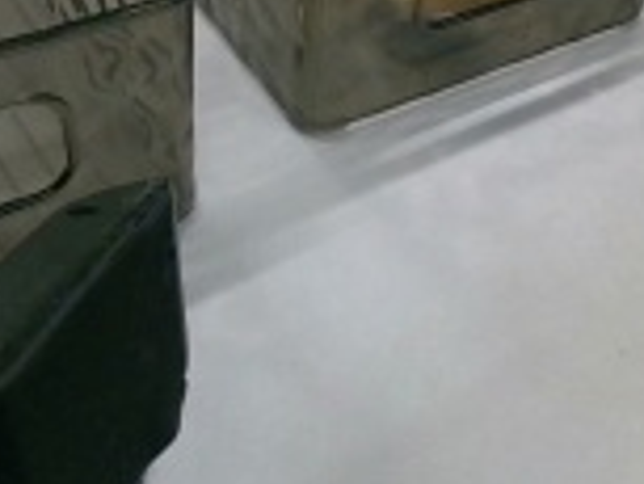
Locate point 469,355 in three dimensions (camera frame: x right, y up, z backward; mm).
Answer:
(38, -29, -235)

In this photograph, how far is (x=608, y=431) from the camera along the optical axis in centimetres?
22.2

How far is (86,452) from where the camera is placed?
0.080 metres

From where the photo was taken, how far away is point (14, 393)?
0.226 ft

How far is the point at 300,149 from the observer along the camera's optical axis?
10.93 inches

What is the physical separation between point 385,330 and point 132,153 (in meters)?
0.077

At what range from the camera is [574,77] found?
308 mm

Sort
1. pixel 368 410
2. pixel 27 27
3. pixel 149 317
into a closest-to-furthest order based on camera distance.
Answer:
pixel 149 317 → pixel 368 410 → pixel 27 27

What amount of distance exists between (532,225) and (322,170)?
0.064 meters

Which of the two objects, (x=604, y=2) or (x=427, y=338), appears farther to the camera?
(x=604, y=2)

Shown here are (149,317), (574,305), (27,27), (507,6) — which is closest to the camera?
(149,317)

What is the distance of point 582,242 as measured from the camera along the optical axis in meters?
0.261

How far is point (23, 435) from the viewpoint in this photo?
0.229 feet

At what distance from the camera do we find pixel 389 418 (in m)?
0.222

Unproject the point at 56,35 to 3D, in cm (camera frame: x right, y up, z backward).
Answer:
(-5.2, 4.2, -18.9)

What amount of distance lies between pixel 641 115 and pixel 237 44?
0.449 ft

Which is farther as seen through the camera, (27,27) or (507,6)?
(27,27)

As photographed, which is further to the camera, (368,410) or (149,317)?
(368,410)

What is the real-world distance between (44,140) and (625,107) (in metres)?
0.184

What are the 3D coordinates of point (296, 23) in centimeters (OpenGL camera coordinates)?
(-0.6, 6.1, -25.4)

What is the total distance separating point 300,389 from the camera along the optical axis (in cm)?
22.7

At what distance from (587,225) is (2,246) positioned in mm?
157
